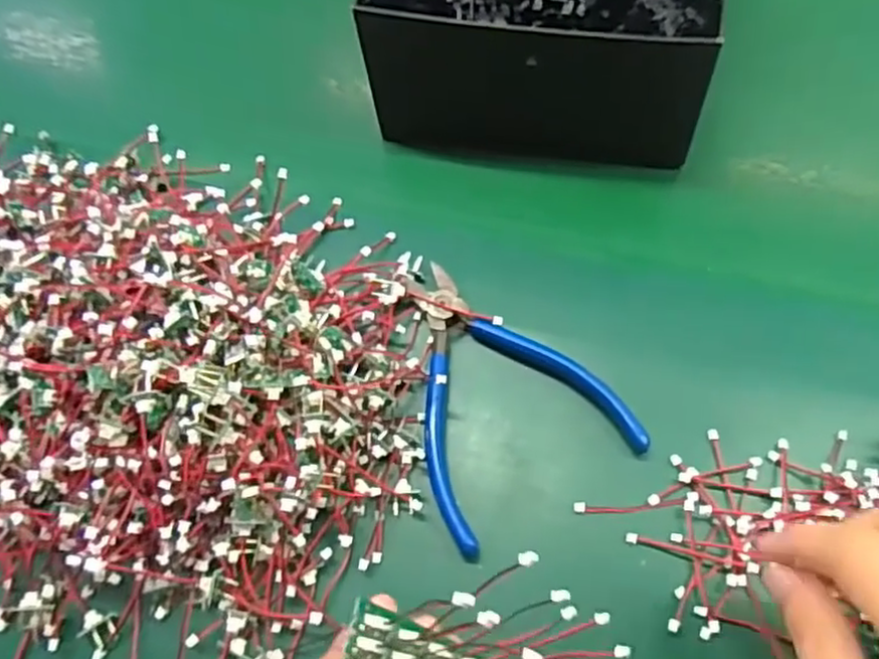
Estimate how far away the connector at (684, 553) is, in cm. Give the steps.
Edge pixels: (628, 543), (752, 555)
Real size across the line of sight ≈ 5.7 cm
Size in the image = √((752 − 628)² + (555 − 543)²) = 125 px
Focal length ≈ 710 px
Depth = focal length × real size / size in the image = 710 × 5.7 / 125 = 32.4 cm
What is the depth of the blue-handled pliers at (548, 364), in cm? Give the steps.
Edge pixels: (431, 263), (475, 561)
Real size across the line of sight ≈ 14.8 cm
Size in the image = √((475 − 431)² + (561 − 263)²) = 301 px
Depth = focal length × real size / size in the image = 710 × 14.8 / 301 = 34.9 cm
